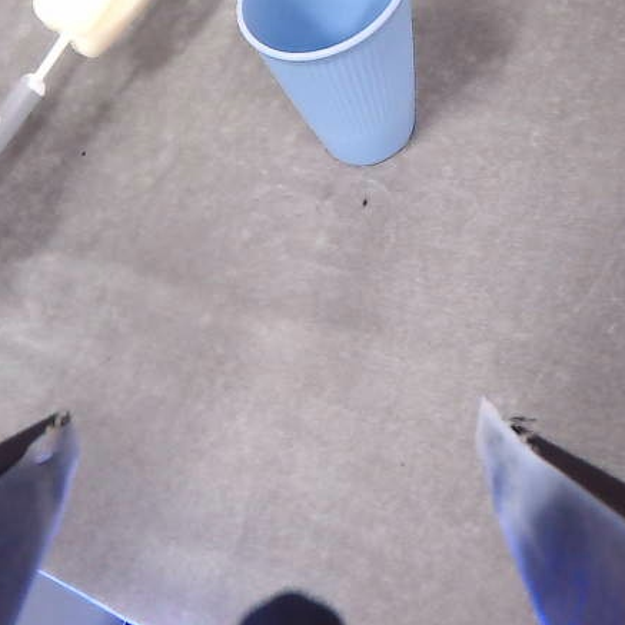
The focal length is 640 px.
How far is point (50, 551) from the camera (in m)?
0.355
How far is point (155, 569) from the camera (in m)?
0.332
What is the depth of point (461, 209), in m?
0.350
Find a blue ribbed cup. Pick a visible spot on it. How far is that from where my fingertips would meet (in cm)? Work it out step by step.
Where the fingertips would meet: pixel (281, 428), depth ≈ 13.4 cm
Blue ribbed cup: pixel (329, 26), depth ≈ 35.6 cm
Forward = object depth − fingertip depth = 35.6 − 13.4 = 22.2 cm
Right of the fingertips ≈ 2.6 cm
Down from the fingertips ≈ -17.9 cm
Straight-line distance = √(forward² + right² + down²) = √(22.2² + 2.6² + (-17.9)²) = 28.6 cm
